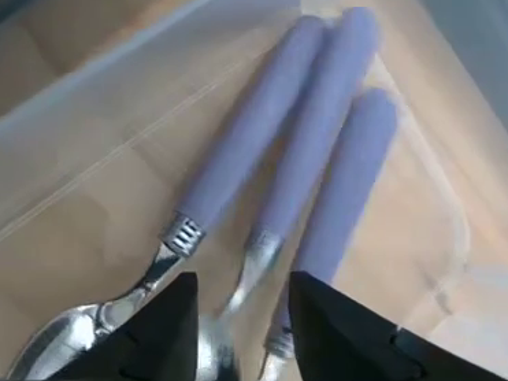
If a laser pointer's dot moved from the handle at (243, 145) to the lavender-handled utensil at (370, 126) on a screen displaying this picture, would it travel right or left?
right
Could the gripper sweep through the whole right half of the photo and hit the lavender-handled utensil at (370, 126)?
yes
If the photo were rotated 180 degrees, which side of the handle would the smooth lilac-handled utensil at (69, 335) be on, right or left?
right
